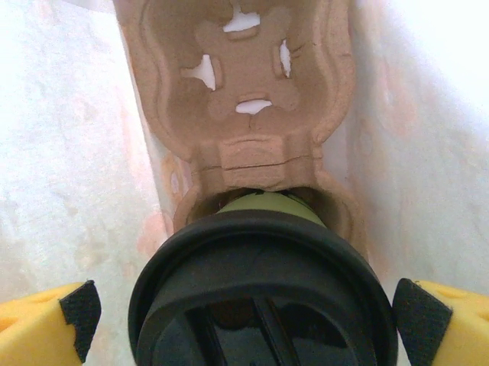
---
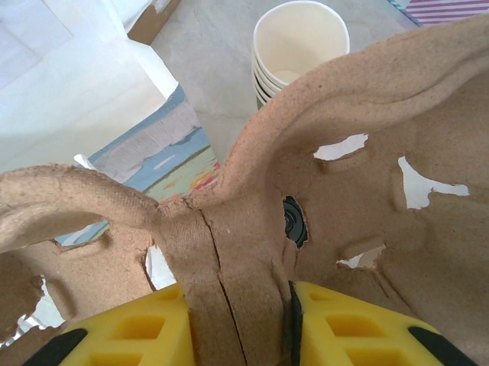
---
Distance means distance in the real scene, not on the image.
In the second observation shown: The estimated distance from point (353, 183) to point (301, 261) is 36 mm.
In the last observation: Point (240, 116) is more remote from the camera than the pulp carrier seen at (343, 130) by 353 mm.
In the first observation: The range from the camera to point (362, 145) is 187 mm.
